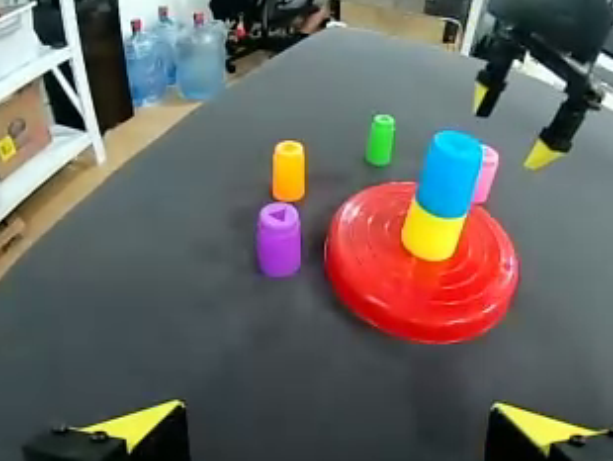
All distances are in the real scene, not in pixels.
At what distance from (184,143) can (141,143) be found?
4.584 ft

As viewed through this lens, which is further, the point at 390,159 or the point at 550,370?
the point at 390,159

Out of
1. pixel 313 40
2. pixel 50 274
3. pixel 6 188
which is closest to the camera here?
pixel 50 274

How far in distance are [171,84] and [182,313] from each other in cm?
203.6

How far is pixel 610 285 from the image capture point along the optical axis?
0.345m

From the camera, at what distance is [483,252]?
338 mm

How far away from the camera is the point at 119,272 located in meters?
0.338

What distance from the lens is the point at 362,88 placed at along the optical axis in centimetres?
62.2

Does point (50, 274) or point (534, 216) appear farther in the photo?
point (534, 216)

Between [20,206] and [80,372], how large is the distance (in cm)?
155.5

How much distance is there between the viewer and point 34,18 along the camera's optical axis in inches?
52.23

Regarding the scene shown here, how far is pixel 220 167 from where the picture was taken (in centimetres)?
45.2

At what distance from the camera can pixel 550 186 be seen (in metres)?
0.462

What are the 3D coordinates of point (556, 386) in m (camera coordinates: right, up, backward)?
(0.195, -0.120, -0.266)

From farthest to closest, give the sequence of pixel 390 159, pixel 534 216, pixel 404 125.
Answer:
pixel 404 125, pixel 390 159, pixel 534 216

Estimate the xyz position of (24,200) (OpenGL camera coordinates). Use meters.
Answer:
(-1.178, 0.142, -1.451)

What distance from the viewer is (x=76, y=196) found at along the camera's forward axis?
58.31 inches

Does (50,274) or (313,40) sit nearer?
(50,274)

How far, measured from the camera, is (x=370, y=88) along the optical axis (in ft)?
2.043

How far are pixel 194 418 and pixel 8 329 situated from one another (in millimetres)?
191

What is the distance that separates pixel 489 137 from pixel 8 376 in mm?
620

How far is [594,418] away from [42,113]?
6.012ft

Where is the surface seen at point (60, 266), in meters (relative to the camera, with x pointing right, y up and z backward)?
(-0.229, -0.029, -0.338)
